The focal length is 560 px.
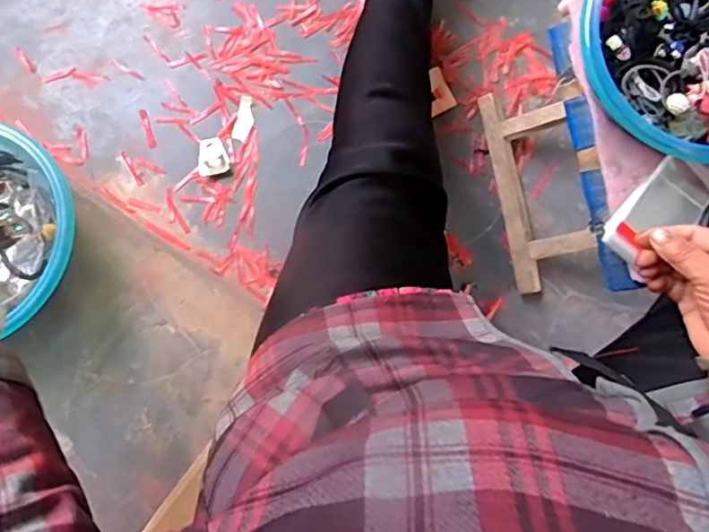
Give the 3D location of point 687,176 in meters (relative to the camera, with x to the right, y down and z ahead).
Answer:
(0.308, -0.087, 0.538)

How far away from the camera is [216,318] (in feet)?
1.951

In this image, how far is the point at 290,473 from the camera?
11.27 inches

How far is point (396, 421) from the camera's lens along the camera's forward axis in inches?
11.80

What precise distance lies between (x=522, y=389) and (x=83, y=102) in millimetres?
738

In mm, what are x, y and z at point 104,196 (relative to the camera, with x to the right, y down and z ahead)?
(-366, -102, 781)

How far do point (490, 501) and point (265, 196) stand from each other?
0.619 metres

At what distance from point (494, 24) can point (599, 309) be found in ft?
1.476

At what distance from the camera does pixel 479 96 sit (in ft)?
2.705

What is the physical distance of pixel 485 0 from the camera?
2.796 ft

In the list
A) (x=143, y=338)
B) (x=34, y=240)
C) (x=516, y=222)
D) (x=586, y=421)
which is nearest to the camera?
(x=586, y=421)

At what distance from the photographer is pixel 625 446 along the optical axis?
11.29 inches

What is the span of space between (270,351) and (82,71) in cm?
59.5

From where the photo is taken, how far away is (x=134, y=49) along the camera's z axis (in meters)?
0.808

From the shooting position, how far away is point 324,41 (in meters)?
0.825

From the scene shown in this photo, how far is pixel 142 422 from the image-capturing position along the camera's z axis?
1.906 feet

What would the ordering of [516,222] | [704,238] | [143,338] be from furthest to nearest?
1. [516,222]
2. [143,338]
3. [704,238]

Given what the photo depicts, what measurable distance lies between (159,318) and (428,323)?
0.924ft

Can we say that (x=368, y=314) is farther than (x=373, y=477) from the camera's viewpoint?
Yes

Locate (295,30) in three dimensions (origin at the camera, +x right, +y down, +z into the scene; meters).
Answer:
(-0.094, -0.369, 0.827)

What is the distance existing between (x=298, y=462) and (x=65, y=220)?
0.365 metres

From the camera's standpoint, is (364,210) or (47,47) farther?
(47,47)

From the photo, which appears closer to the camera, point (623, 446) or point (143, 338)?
point (623, 446)
